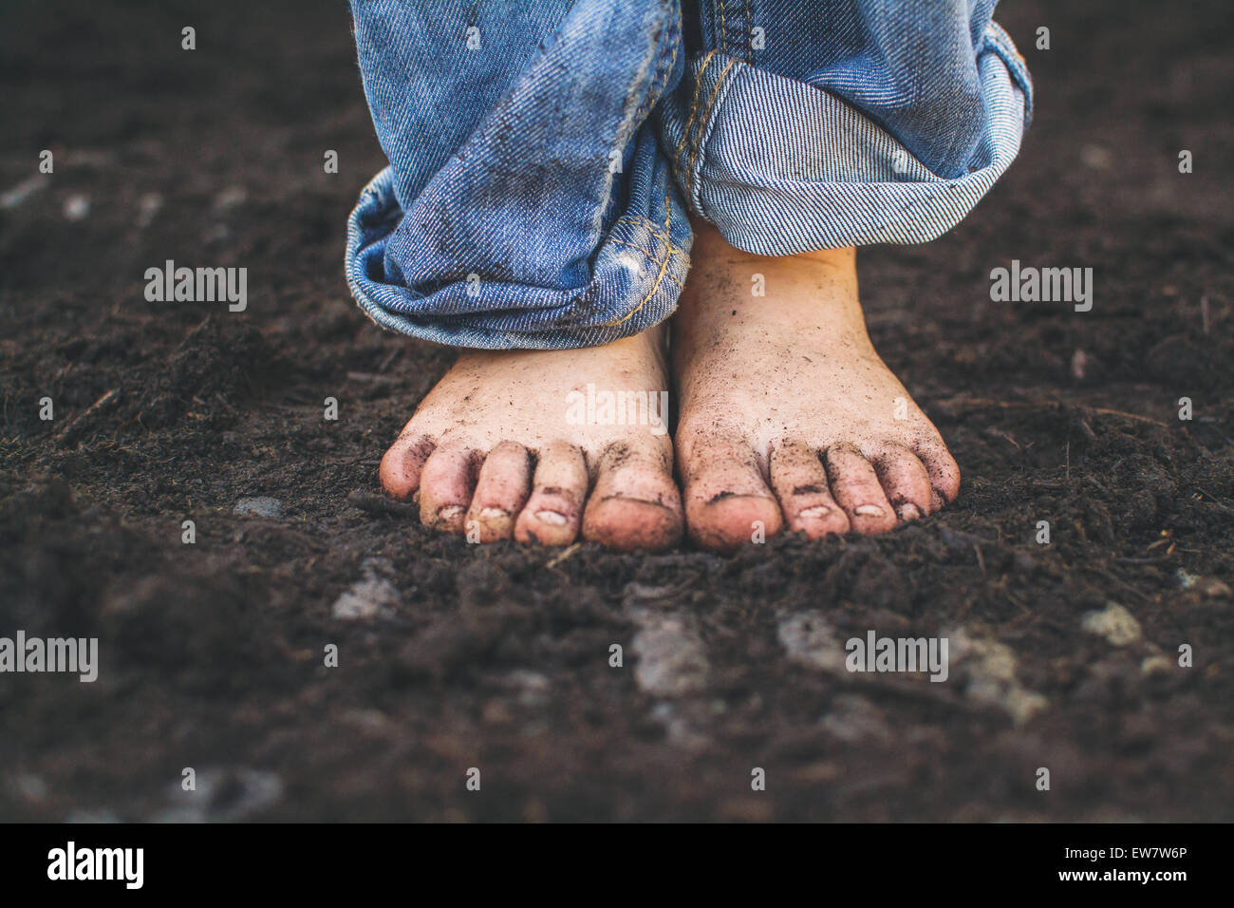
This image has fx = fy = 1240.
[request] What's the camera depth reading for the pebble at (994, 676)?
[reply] Around 0.271m.
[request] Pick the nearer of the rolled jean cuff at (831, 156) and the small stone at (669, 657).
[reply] It's the small stone.
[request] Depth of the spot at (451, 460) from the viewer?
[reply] Roughly 0.340m from the viewpoint.
